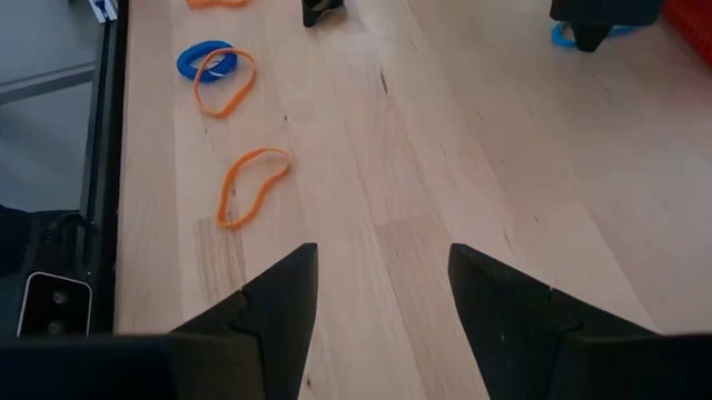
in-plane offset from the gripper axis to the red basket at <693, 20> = 26 cm to the right and 9 cm up.
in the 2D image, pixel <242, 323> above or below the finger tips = Below.
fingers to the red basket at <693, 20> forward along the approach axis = 22 cm.
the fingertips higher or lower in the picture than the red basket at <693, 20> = Lower.
